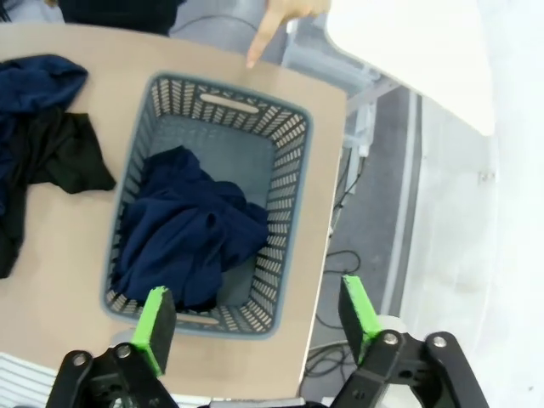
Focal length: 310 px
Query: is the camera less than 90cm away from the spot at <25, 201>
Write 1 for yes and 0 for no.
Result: 1
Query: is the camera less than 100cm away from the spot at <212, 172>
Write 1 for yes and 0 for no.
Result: 1
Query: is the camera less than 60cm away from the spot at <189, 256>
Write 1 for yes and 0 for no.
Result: 1
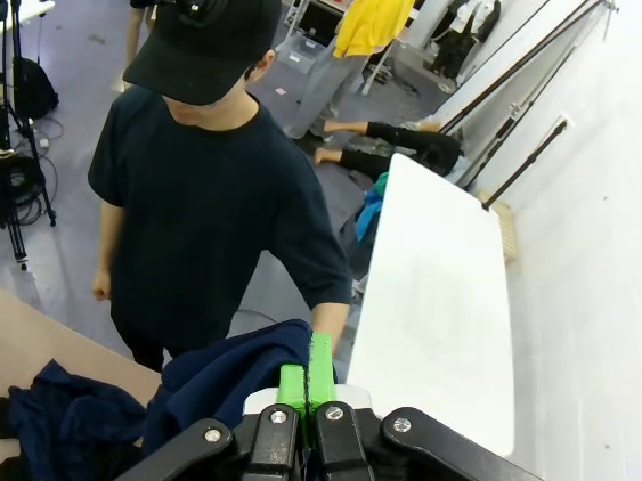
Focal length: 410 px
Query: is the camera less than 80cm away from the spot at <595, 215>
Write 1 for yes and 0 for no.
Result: 0
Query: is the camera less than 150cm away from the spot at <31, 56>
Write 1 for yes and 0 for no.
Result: 0
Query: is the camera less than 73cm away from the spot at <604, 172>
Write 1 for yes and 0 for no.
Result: 0
